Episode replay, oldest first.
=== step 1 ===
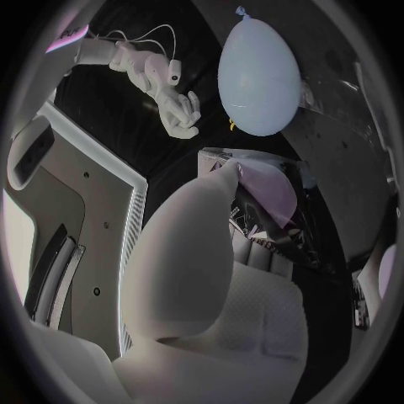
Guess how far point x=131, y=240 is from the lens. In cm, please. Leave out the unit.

133

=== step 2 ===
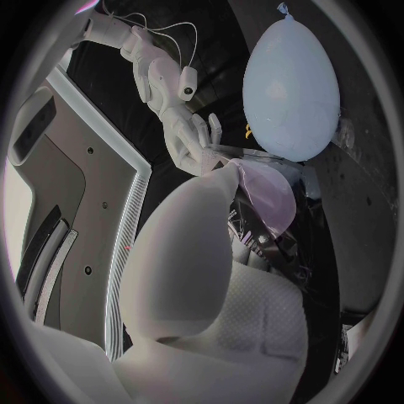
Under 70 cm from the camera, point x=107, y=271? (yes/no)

No.

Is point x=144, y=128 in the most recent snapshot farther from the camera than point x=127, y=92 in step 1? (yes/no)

Yes.

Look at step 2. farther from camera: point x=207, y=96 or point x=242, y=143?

point x=207, y=96

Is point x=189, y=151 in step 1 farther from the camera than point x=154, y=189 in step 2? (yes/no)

No.

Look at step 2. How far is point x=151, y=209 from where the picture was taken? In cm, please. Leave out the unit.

136

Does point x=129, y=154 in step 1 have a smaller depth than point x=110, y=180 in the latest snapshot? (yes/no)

No.

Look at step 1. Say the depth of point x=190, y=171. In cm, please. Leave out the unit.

115

